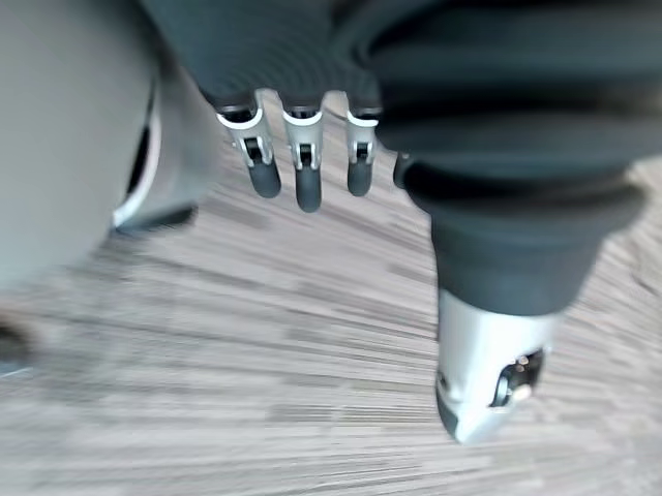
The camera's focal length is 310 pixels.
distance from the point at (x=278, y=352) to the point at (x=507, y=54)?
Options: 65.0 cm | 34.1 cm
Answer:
65.0 cm
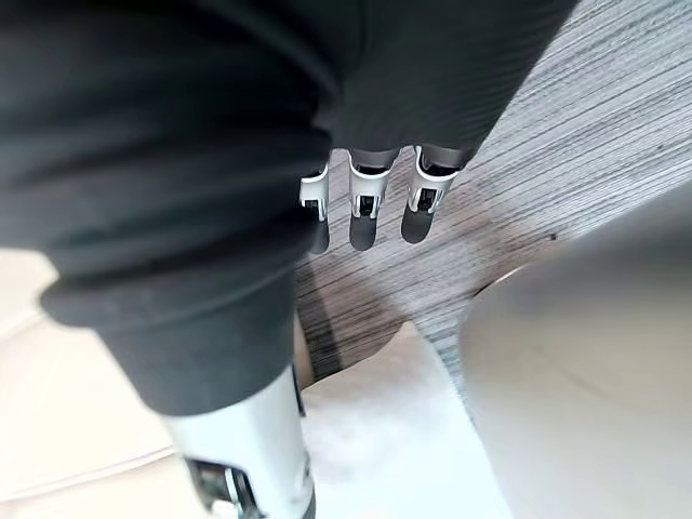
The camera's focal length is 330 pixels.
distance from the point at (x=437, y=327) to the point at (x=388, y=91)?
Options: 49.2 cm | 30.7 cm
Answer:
49.2 cm
